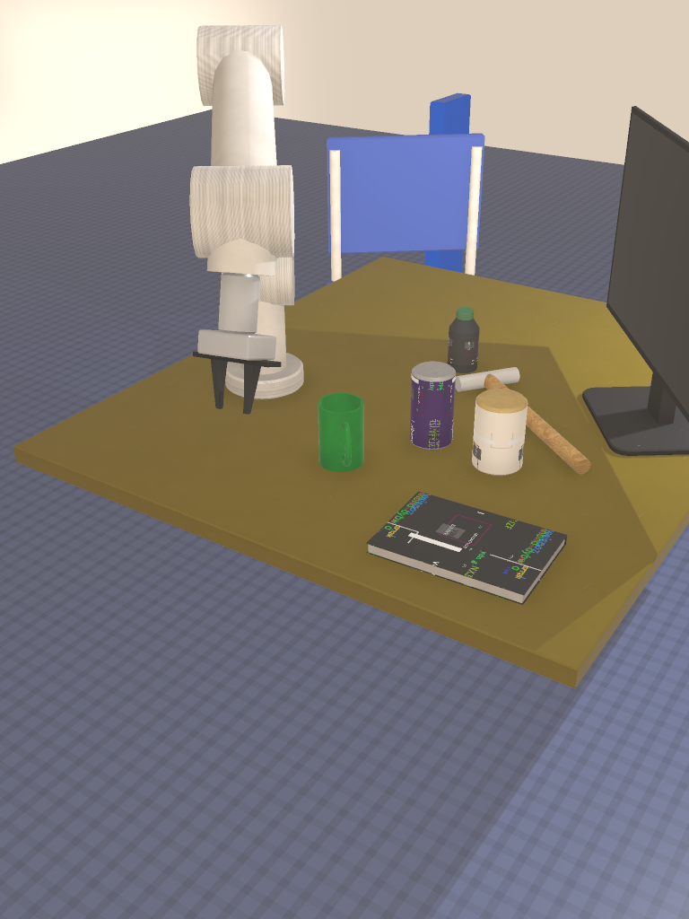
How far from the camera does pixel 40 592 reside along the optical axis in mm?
2383

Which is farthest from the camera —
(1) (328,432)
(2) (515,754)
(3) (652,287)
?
(2) (515,754)

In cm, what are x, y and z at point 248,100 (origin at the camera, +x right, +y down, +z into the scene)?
(-12.0, -44.7, 126.8)

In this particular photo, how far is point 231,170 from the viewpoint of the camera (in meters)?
1.146

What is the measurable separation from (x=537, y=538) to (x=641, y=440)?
0.339m

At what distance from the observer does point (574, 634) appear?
3.853 feet

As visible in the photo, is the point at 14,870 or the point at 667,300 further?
the point at 14,870

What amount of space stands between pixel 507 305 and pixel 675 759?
0.938 m

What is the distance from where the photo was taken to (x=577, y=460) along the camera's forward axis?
1.478 meters

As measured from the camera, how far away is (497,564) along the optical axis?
4.166 ft

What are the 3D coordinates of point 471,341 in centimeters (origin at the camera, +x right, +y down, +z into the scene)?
(22.0, -20.4, 176.5)

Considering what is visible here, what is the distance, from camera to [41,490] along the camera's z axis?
2.781 meters

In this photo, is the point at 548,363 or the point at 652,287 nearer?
the point at 652,287

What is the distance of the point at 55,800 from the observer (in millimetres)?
1847

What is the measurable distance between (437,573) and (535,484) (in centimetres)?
27.0

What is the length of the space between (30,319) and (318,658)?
2239 millimetres

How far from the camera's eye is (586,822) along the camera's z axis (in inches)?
70.62

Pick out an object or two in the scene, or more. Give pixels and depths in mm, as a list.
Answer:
- monitor [650,294]: 1586 mm
- book [468,546]: 1304 mm
